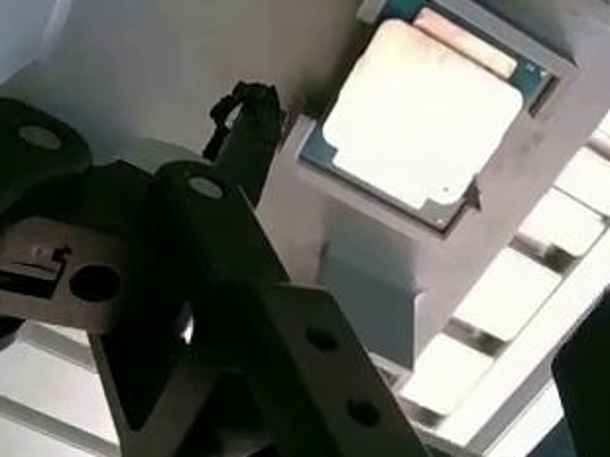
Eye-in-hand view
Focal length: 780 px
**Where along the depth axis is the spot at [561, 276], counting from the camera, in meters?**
0.249 meters.

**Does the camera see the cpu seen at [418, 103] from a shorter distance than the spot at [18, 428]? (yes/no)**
Yes.

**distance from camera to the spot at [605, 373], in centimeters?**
13.5 centimeters.

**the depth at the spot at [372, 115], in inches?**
8.1 inches.

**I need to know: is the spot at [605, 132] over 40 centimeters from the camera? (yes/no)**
No.

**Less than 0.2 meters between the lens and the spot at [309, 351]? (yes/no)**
Yes.

